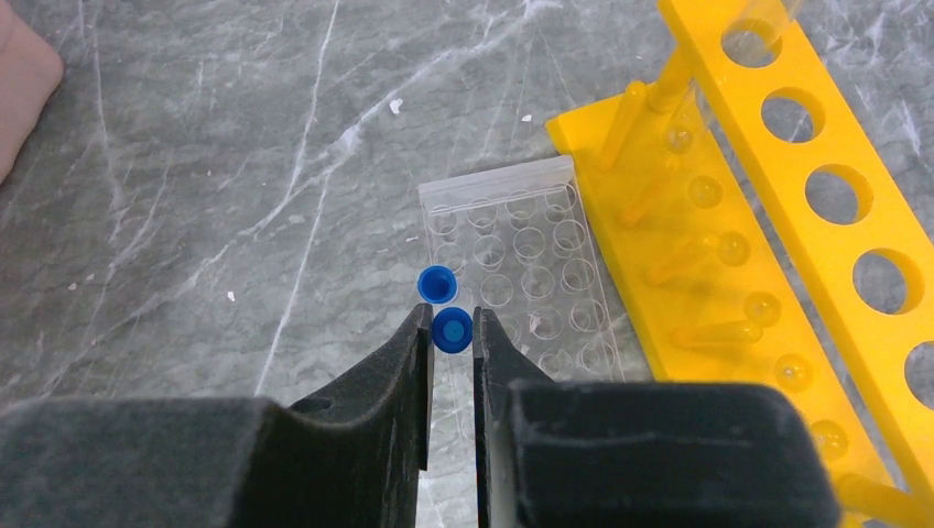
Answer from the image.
Depth of the tiny blue-capped vial located at (436, 279) from the viewer? Answer in cm. Round it.

As far as I can tell, the tiny blue-capped vial located at (436, 279) is 16cm from the camera.

